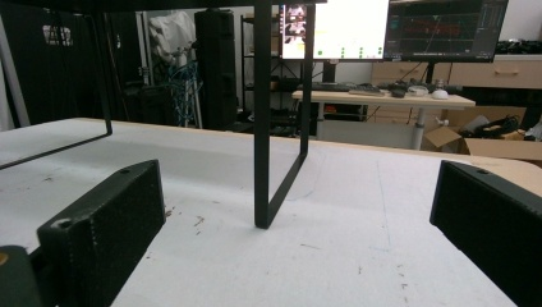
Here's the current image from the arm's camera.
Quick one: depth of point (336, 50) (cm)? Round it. 159
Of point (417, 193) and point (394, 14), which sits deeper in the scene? point (394, 14)
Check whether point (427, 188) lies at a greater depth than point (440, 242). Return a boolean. True
